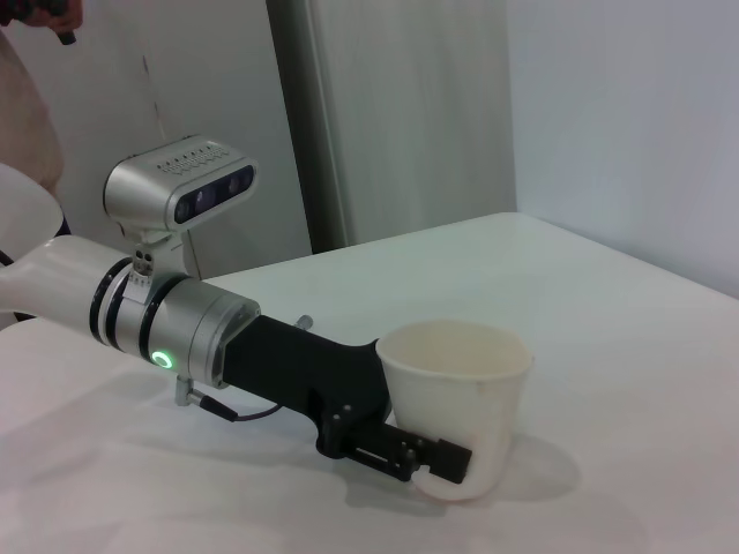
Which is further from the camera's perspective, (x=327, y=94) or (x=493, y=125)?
(x=327, y=94)

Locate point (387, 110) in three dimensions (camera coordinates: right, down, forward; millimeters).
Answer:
(22, -366, 1518)

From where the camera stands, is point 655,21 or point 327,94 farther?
point 327,94

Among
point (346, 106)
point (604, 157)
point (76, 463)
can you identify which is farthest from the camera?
point (346, 106)

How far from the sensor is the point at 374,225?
1.762m

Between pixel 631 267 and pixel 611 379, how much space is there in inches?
8.04

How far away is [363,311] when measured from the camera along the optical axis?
63.3cm

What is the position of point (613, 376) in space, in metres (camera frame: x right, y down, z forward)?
(0.162, 0.067, 0.482)

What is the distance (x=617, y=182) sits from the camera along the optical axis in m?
0.672

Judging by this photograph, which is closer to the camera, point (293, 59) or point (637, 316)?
point (637, 316)

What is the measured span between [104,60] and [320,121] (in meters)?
0.562

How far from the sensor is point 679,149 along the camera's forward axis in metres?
0.592

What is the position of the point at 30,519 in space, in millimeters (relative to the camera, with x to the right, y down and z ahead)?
(-201, 140, 408)

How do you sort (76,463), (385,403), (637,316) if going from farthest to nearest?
(637,316) > (76,463) > (385,403)

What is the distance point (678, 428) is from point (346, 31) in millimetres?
1381

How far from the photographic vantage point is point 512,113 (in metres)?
0.801

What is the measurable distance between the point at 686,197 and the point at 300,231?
142.3 cm

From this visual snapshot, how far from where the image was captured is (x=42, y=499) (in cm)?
42.5

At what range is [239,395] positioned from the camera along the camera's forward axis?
0.517 meters

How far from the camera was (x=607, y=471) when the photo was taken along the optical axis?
1.284 feet

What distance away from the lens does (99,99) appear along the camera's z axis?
166.0cm

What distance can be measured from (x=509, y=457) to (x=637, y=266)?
31.2 cm

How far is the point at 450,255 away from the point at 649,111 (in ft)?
0.781
